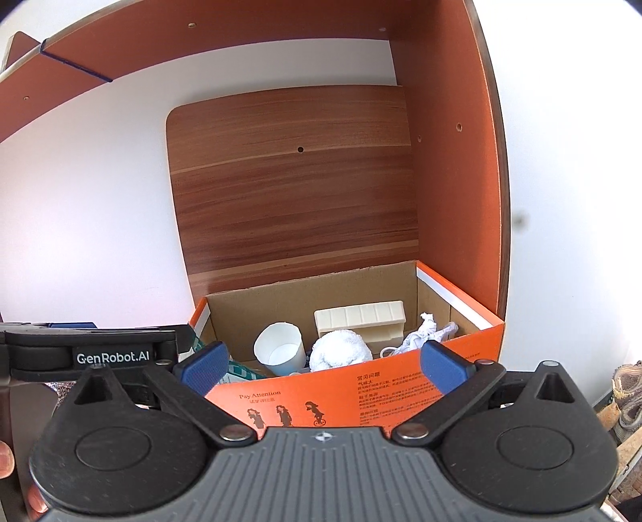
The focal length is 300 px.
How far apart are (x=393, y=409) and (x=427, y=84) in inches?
14.34

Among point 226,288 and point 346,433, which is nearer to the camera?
point 346,433

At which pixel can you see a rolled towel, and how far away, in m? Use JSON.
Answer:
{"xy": [340, 350], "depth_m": 0.325}

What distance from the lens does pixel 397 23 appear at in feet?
0.994

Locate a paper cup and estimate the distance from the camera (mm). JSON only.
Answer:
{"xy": [279, 348], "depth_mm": 368}

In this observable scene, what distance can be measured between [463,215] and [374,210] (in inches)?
5.13

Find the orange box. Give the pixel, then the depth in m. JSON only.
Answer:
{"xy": [361, 396], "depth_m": 0.228}

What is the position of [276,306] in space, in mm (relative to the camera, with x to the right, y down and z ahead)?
(-65, 42, 395)

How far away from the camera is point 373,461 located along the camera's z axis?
0.158 feet

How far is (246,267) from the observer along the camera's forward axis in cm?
38.9

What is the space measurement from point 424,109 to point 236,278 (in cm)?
33.0

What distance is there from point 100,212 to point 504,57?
0.703m

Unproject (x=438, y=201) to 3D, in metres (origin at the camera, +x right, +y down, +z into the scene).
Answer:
(0.140, -0.092, 0.352)

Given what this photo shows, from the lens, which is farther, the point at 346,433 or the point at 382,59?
the point at 382,59

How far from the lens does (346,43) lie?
34.8 cm

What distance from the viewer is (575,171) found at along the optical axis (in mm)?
423

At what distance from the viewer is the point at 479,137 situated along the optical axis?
0.248 metres

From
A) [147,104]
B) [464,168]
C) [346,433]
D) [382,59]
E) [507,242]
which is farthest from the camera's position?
[382,59]

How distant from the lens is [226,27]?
0.269 metres

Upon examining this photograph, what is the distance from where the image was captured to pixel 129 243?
366 mm
